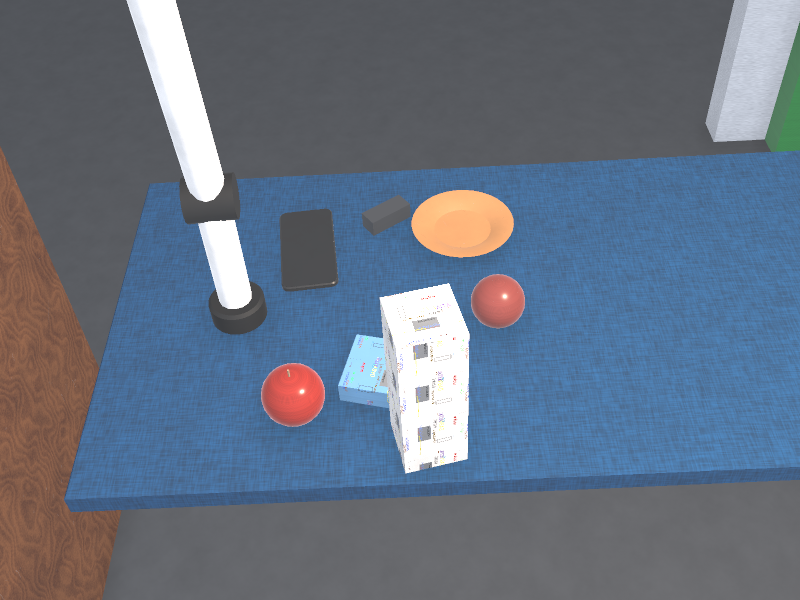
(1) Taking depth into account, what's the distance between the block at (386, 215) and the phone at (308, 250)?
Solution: 119 mm.
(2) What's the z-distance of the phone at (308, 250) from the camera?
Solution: 1230 mm.
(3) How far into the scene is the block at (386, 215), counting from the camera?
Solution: 1250 mm.
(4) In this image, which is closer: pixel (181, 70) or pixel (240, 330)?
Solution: Pixel (181, 70).
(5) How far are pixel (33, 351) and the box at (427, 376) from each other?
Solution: 795 mm.
